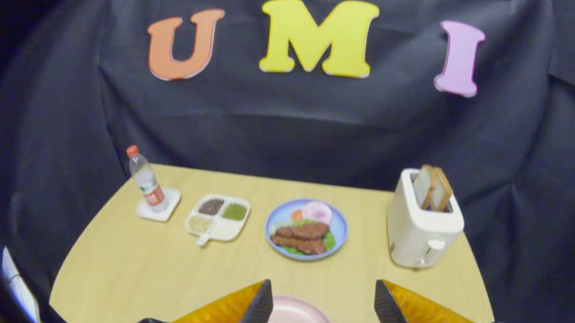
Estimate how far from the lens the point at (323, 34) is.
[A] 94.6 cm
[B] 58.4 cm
B

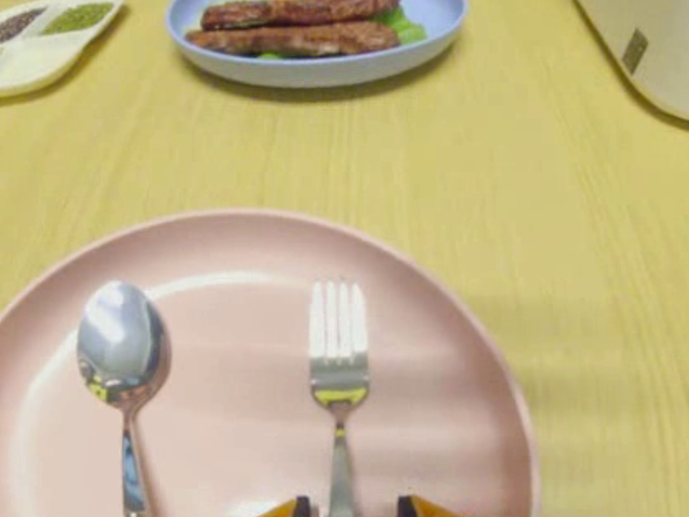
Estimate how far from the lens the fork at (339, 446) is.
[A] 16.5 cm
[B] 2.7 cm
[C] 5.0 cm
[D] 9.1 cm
A

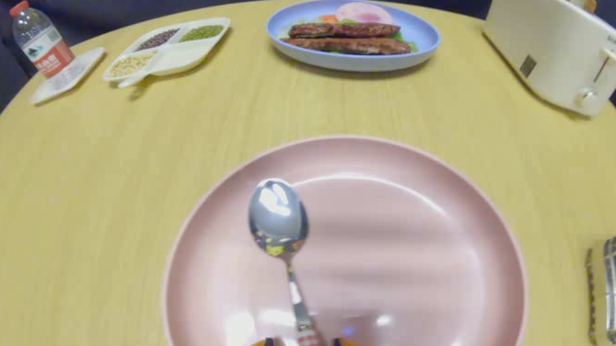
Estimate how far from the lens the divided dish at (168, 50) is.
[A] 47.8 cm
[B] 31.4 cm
B

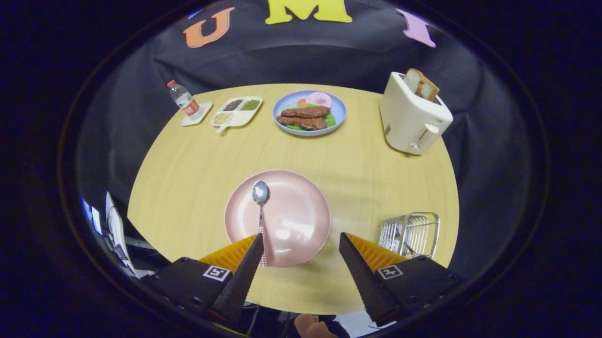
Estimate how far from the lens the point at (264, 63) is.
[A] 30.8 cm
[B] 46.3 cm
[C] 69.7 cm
B

